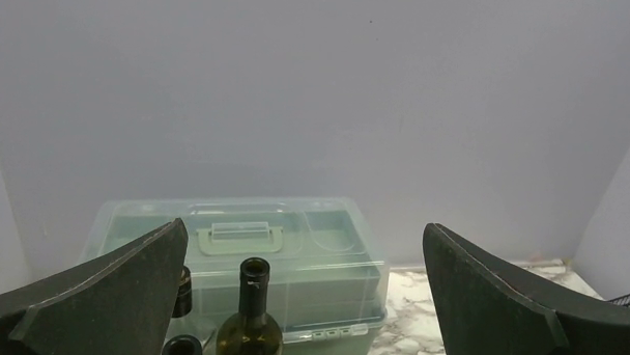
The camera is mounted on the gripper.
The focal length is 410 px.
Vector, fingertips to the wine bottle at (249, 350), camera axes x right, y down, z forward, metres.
(-0.070, 0.156, 0.272)
